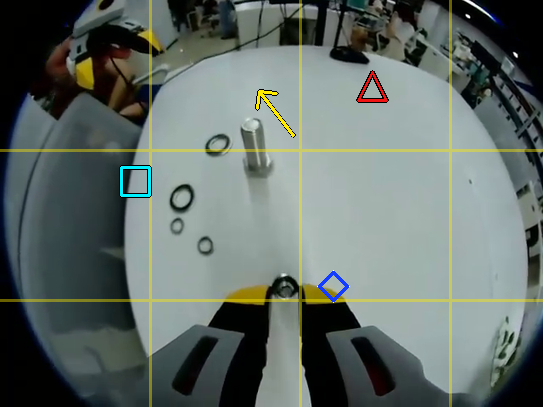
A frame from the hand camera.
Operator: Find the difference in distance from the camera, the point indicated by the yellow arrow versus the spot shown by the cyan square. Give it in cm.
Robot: 5.5
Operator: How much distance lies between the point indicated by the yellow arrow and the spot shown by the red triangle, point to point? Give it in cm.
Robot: 23.6
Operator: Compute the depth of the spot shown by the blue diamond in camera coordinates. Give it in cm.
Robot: 15.4
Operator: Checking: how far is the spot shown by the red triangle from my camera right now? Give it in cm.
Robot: 27.4
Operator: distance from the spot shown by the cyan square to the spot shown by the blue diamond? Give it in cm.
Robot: 28.6
